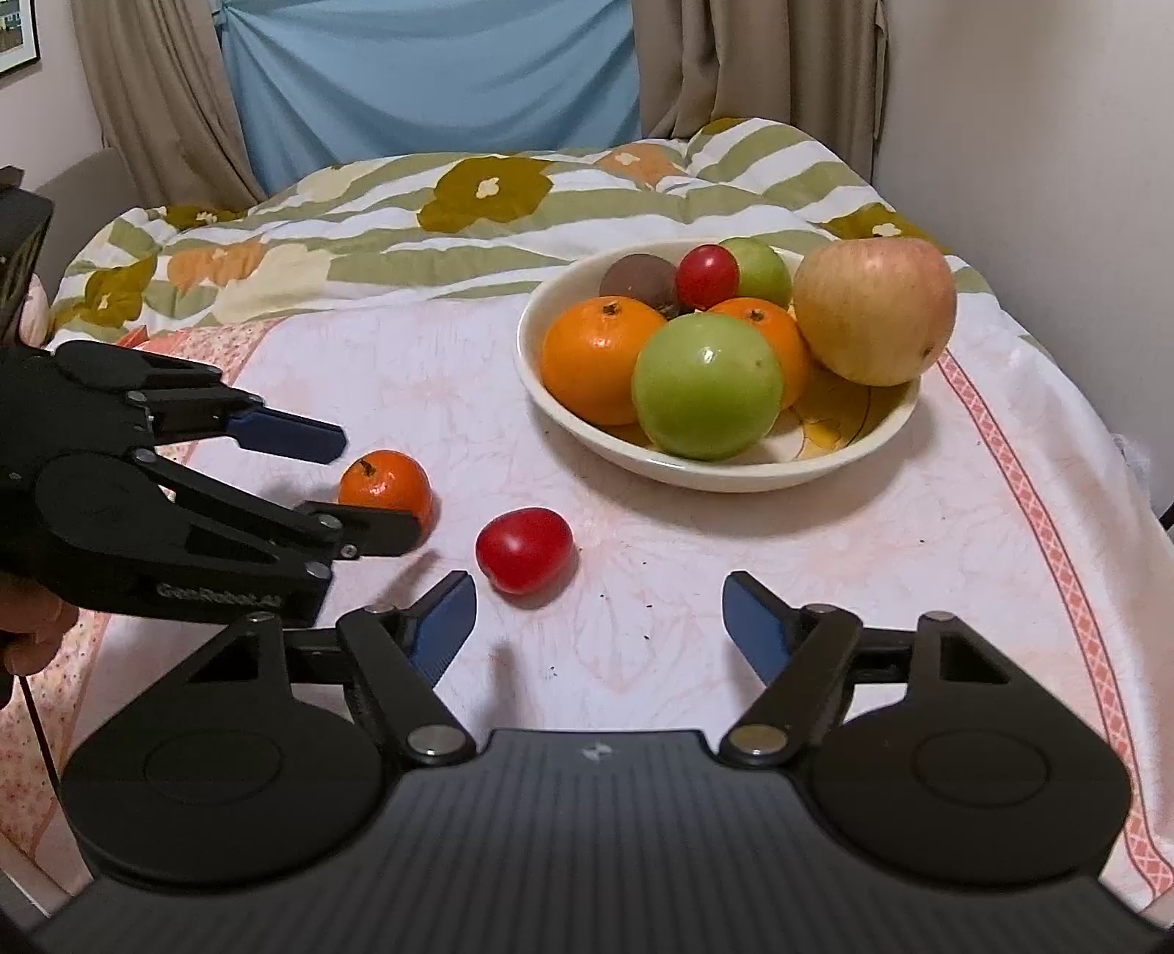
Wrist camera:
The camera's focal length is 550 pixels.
Query: Looking from the camera, where would a wedge on the small red tomato-like fruit at (523, 548) stop it from drifting sideways into the large apple at (706, 382), left or right?
Result: right
Query: If pixels are streamed from the bottom row upward, does the small red tomato-like fruit at (523, 548) arrive after the large apple at (706, 382)?
Result: no
Query: If I flick the small orange fruit at (776, 323) sideways toward whichever left-or-right border of the image is closest, does it go left or right?
Result: right
Query: Would moving the small red tomato-like fruit at (523, 548) a bit to the left, as the camera sees it, bring it sideways closer to the large apple at (706, 382)?
Result: no
Query: With pixel columns counted from the left edge, is the centre column minus the small orange fruit at (776, 323)'s column negative or positive?
Result: negative
